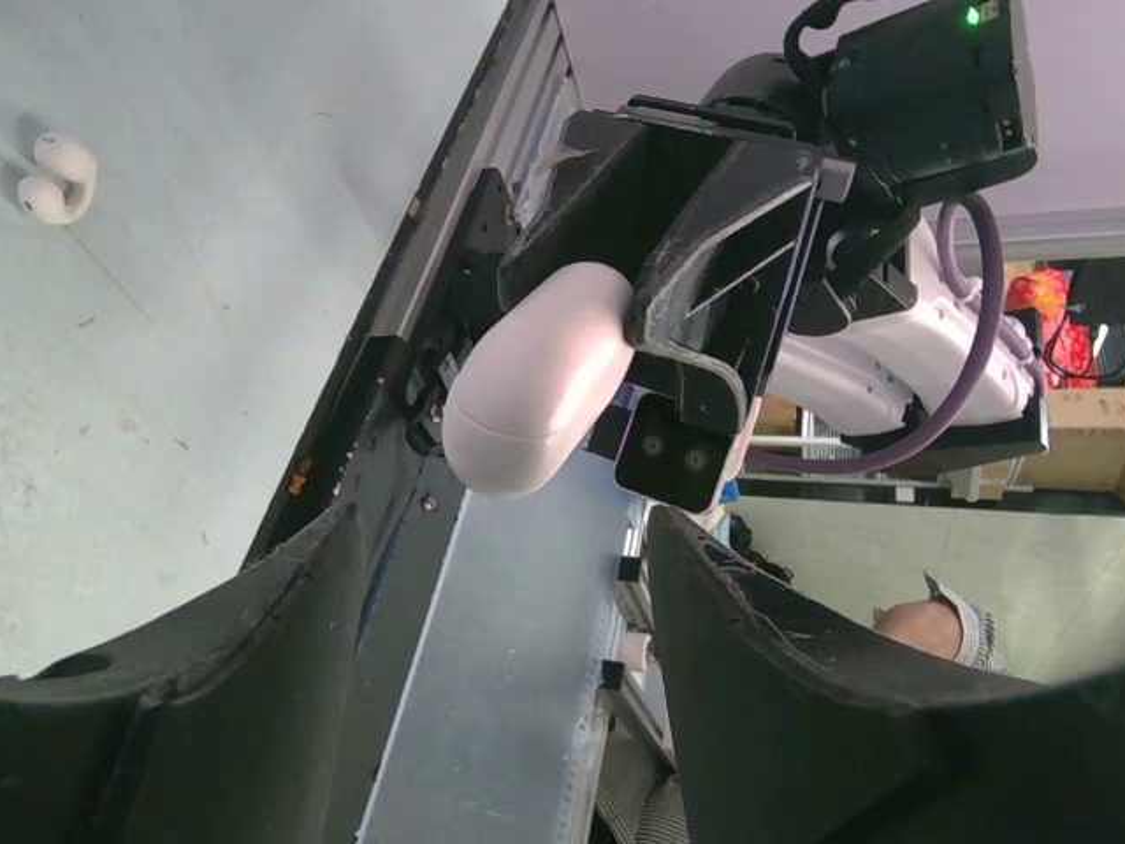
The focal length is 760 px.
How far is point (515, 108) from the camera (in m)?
0.570
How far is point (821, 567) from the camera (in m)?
4.209
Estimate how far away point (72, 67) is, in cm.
24.4
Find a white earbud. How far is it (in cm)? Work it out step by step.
Location: (57, 201)
Edges: (43, 222), (76, 140)
Size in pixels = √((76 − 43)² + (222 − 140)²) = 88 px
Real size ≈ 2.7 cm
Depth = focal length × real size ÷ size in pixels = 760 × 2.7 ÷ 88 = 23.3 cm
